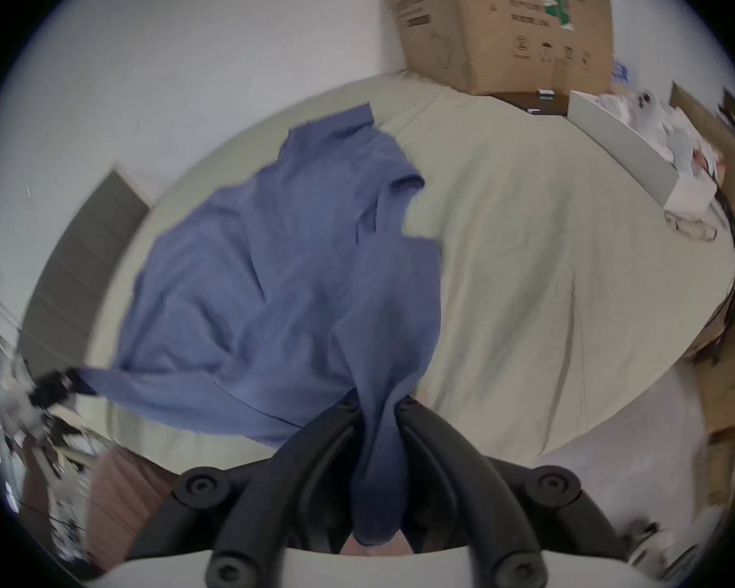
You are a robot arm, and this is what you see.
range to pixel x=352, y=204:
241 millimetres
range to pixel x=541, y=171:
214 millimetres
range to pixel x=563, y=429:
105 millimetres
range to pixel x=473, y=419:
132 millimetres
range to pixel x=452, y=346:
159 millimetres
